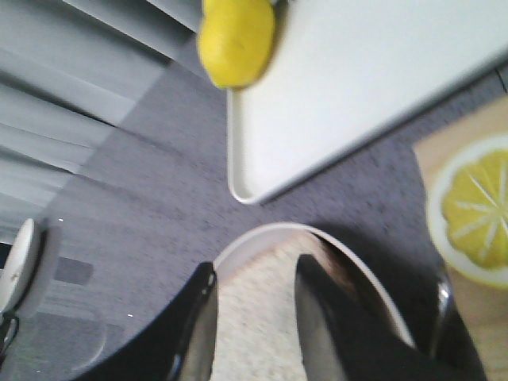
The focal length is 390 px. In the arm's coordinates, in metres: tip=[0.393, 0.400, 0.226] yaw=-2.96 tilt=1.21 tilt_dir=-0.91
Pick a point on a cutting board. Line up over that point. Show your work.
Cutting board: at (482, 305)
Where the gripper would land: (446, 340)
Error right in the image ~ 0.023 m
Error up in the image ~ 0.007 m
Image right, in the arm's axes = (cos(yaw), sin(yaw)) = (cos(-2.96), sin(-2.96)) = (-0.984, -0.181)
Image up, in the arm's axes = (-sin(yaw), cos(yaw)) = (0.181, -0.984)
Move = error right * image right + error up * image up = 0.023 * (-0.984, -0.181) + 0.007 * (0.181, -0.984) = (-0.021, -0.011) m
Target = tip + move = (0.393, 0.400) + (-0.021, -0.011) = (0.372, 0.389) m
Distance to move = sqrt((-0.021)**2 + (-0.011)**2) = 0.024 m
Lined up before moving (within 0.02 m)? 0.024 >= 0.02, so no
